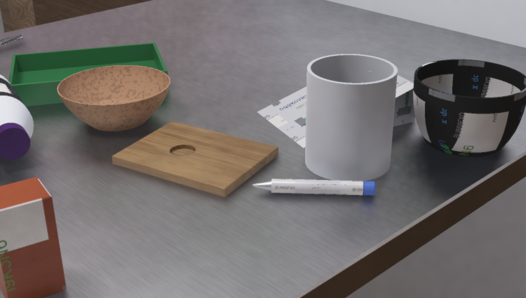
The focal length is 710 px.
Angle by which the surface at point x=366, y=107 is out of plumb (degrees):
0
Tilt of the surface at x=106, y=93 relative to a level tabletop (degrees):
50
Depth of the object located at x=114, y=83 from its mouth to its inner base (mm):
30
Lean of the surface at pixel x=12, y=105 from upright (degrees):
53
